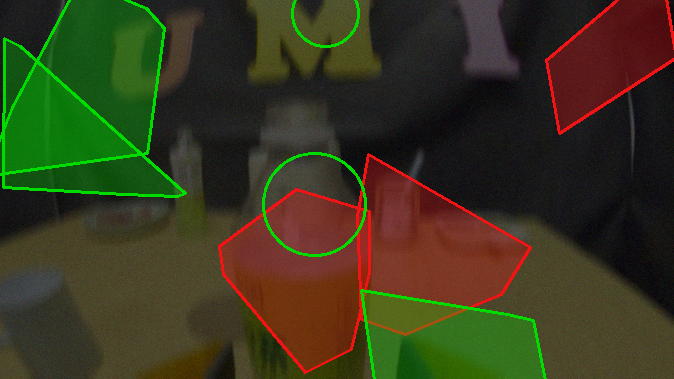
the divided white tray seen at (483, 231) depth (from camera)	52.1 cm
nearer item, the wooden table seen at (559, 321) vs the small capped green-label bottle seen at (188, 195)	The wooden table
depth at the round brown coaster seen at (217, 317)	29.8 cm
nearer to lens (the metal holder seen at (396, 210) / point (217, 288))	Point (217, 288)
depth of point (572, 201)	71.0 cm
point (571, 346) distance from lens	21.9 cm
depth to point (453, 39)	72.4 cm
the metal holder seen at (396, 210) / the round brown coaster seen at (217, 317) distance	34.4 cm
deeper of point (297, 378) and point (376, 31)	Point (376, 31)
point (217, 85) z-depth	79.6 cm
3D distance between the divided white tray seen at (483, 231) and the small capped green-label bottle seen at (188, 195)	51.9 cm
